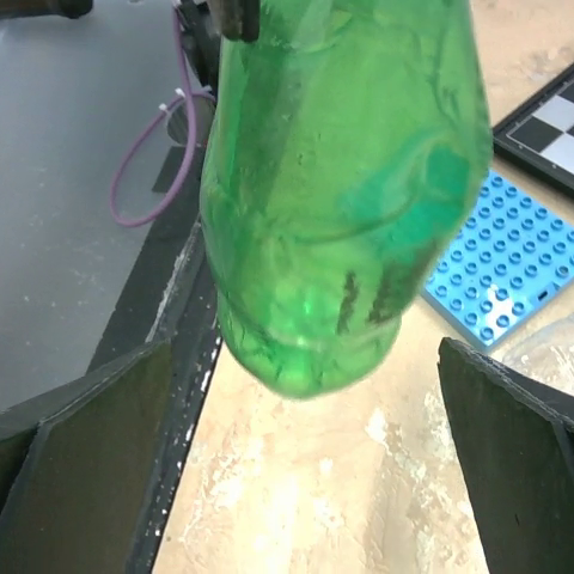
Tell me whether the studded blue plate @ column 516, row 254 is left or right of the end effector.
right
What's the spacing between the jaw tips and the labelled bottle @ column 348, row 156 (millimetres)? Leave out the unit.
78
Along the approach direction, how far must the gripper still advance to reach the studded blue plate @ column 516, row 254 (millimetres)? Leave out the unit.
182
